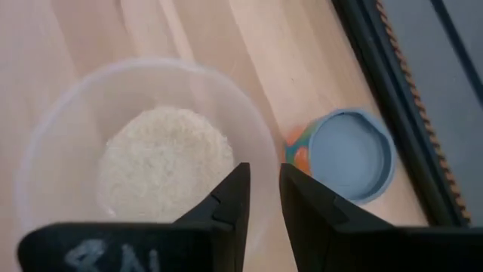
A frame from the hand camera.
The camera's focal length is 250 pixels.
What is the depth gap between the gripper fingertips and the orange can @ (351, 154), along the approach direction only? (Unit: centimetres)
5.7 cm
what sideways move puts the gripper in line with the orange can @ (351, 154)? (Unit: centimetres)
Right 6.5 cm
